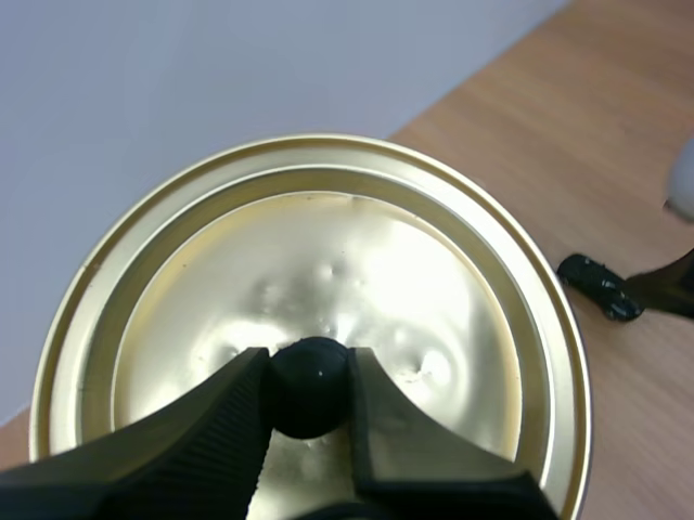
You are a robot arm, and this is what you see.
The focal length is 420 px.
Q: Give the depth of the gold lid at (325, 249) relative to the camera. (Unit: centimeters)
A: 15.3 centimeters
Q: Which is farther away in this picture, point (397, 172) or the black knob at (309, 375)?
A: point (397, 172)
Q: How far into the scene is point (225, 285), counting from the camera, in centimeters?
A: 15.1 centimeters
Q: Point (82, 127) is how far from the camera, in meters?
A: 0.253 meters
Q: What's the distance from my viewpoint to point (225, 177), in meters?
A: 0.151 meters
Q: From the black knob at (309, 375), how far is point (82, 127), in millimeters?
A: 234 millimeters
